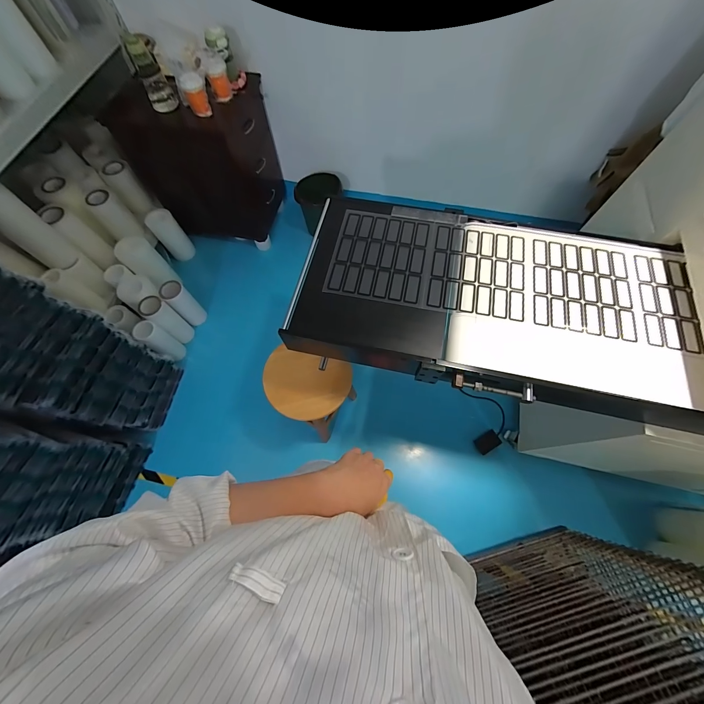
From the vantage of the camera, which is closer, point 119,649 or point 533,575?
point 119,649

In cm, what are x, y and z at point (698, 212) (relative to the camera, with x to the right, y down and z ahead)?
(80.0, -32.1, 68.8)

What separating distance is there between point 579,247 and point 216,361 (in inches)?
58.99

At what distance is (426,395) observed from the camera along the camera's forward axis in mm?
1410

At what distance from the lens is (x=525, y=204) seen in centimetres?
160.5

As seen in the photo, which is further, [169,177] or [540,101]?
[169,177]

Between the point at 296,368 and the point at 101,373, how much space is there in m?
0.686

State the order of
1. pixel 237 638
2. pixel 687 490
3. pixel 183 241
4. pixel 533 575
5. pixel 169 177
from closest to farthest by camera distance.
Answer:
pixel 237 638 → pixel 533 575 → pixel 687 490 → pixel 169 177 → pixel 183 241

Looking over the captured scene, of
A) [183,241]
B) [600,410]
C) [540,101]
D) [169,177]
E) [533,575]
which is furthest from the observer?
[183,241]

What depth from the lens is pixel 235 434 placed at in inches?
56.19

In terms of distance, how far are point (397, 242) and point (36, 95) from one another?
1.477 m

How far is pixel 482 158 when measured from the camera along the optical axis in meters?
1.626

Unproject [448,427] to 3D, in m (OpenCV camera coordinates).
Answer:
(0.449, 0.351, 1.395)

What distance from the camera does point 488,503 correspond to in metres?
1.324

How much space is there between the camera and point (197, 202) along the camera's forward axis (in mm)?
1640

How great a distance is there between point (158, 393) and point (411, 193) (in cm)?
183.1

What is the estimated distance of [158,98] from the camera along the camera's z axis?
1.252 m

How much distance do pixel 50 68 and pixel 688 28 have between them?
2.306 metres

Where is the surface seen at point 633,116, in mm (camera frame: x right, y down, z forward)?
(1180, -989, 1252)

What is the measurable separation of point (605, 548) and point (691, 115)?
3.970 ft

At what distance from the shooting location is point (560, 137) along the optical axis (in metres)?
1.382

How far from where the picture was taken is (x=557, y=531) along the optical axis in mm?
1061

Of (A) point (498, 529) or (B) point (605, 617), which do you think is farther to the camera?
(A) point (498, 529)
